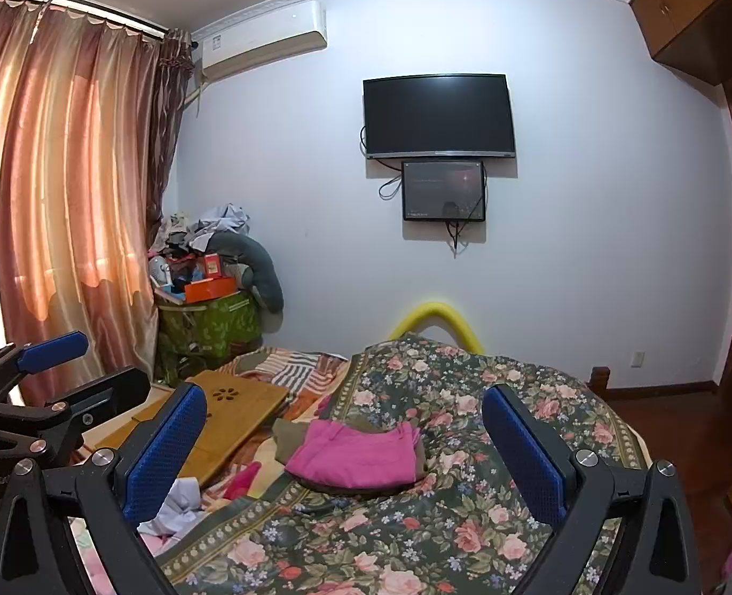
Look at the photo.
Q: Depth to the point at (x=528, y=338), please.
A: About 158.0 centimetres
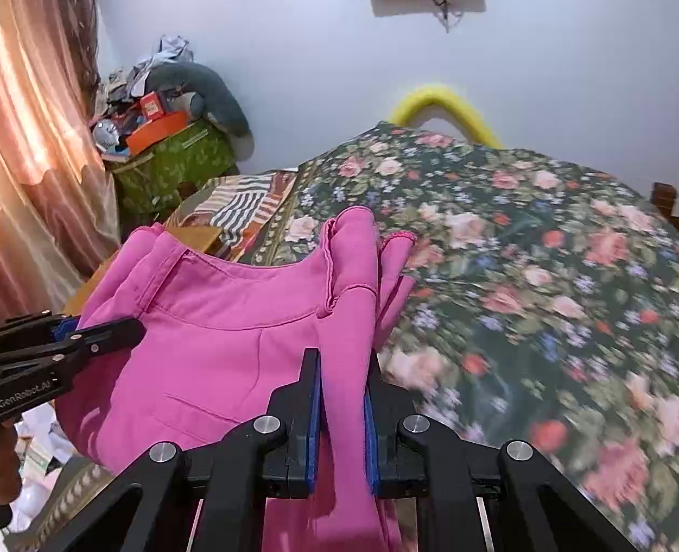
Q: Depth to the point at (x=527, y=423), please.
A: About 21.0 centimetres
